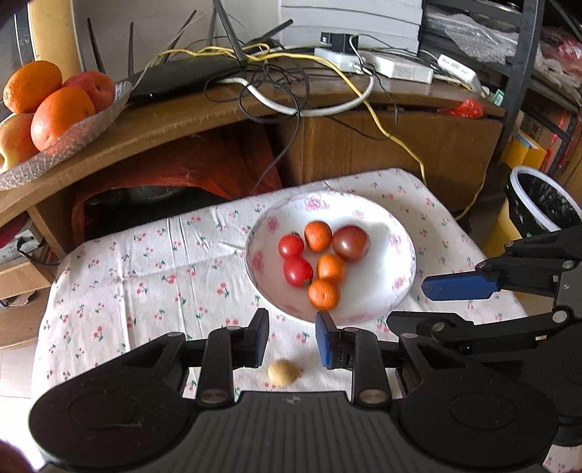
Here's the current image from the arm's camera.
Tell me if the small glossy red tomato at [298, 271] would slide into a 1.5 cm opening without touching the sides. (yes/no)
no

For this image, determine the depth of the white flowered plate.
28.2 cm

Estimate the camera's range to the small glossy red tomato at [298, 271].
26.8 cm

